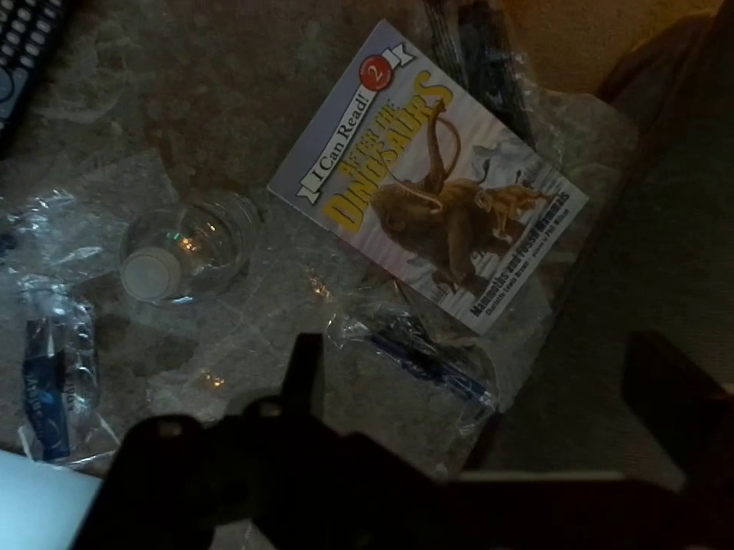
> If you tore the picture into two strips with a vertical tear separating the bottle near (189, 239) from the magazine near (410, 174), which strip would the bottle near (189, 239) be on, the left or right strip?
Left.
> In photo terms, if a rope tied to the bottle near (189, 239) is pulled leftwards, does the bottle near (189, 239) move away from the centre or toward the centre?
Away from the centre.
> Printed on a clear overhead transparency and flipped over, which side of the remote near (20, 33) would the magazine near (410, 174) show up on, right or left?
Left.
